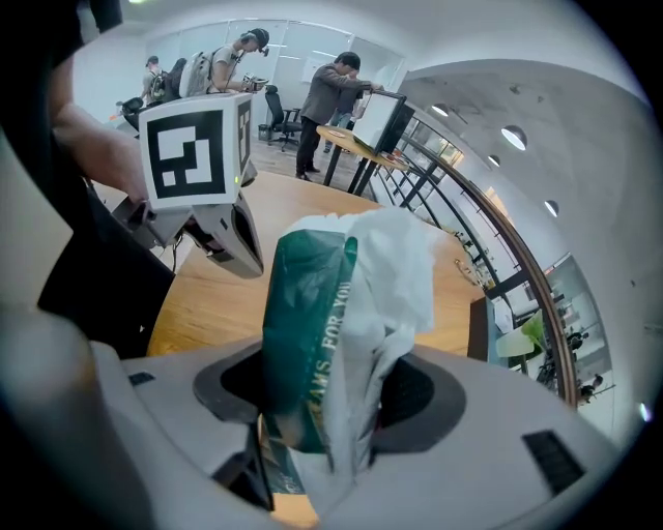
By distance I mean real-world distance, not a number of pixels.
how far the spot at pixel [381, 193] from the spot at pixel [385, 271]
~249 centimeters

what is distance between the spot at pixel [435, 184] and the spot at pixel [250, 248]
~170 centimeters

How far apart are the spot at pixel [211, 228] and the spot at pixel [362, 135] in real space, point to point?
~134 centimeters

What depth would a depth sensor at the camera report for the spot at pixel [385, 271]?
~8 centimeters

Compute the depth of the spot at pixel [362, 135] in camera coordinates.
~99 centimeters

